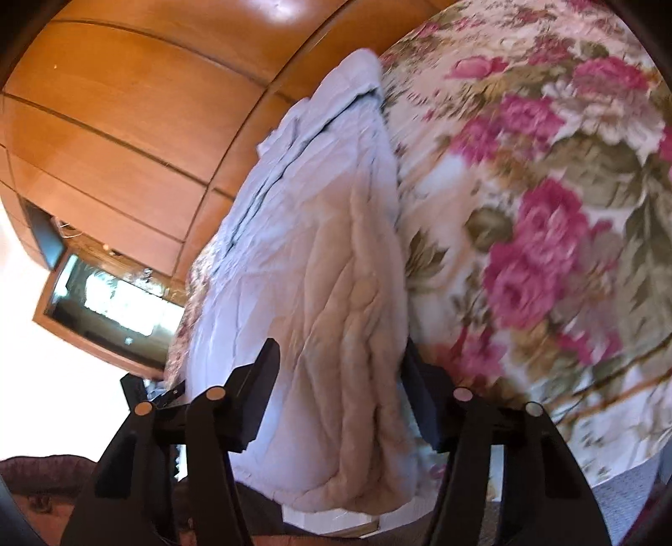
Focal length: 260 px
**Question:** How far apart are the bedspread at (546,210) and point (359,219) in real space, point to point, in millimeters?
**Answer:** The distance is about 97mm.

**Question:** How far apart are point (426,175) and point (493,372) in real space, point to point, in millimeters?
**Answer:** The distance is about 125mm.

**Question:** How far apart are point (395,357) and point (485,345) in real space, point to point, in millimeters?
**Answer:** The distance is about 39mm.

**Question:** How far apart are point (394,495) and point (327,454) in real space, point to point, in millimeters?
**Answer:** The distance is about 38mm.

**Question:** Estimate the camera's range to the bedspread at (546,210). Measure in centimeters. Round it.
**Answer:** Around 8cm.

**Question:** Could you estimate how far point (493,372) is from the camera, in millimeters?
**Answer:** About 83mm from the camera.

